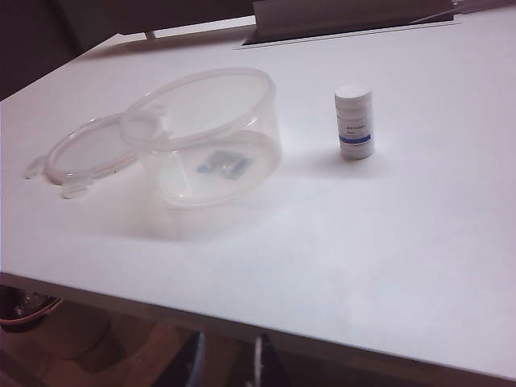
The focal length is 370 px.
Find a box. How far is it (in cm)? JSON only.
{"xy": [210, 137], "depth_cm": 30.3}
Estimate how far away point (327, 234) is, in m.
0.283
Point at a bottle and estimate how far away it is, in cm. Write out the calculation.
Pixel: (354, 122)
Endpoints: (351, 84), (360, 159)
Apparent span = √((360 - 351)² + (159 - 84)²) = 76 px
Actual span ≈ 6.8 cm
Distance from the camera = focal length × actual span / apparent span = 370 × 6.8 / 76 = 33.1 cm
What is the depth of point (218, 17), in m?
0.827
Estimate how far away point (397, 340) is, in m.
0.208
